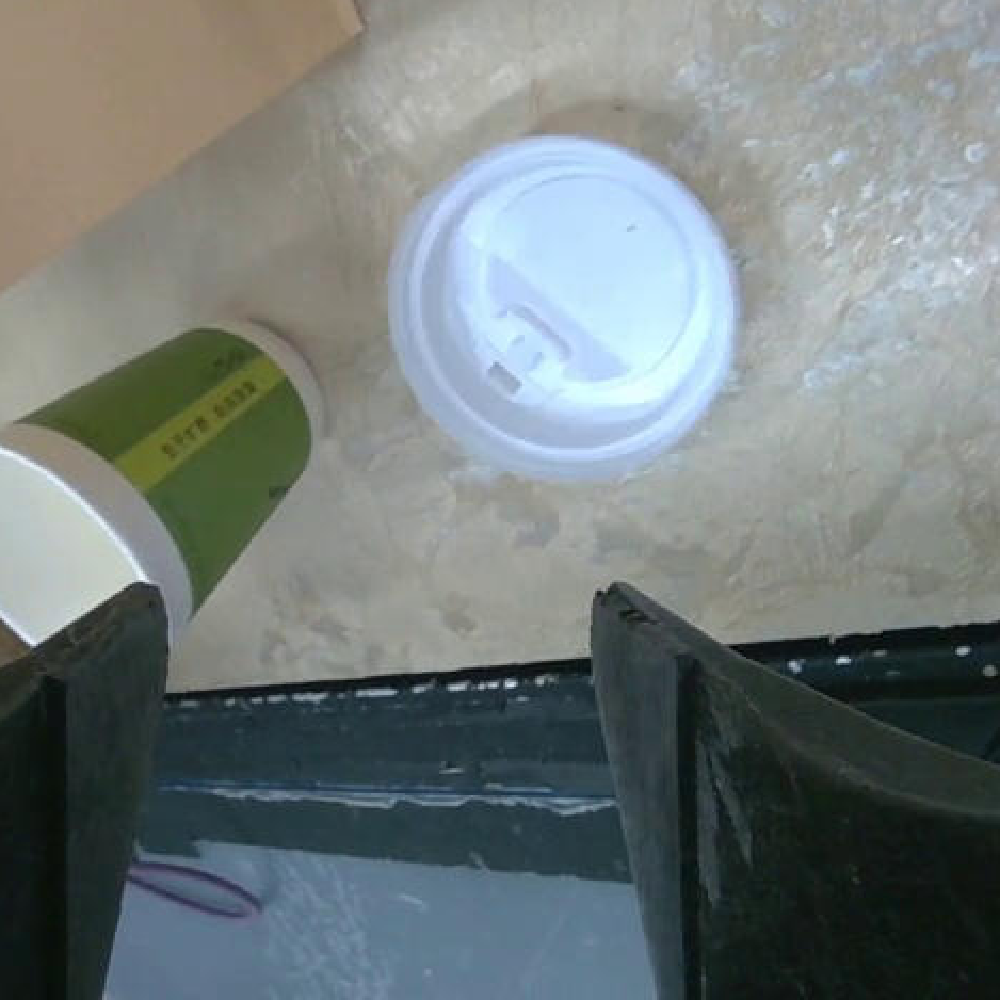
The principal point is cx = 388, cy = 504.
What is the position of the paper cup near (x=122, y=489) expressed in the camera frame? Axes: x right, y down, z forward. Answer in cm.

(-7.1, -0.4, 24.8)

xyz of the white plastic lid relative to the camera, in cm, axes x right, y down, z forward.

(4.8, -6.3, 25.5)

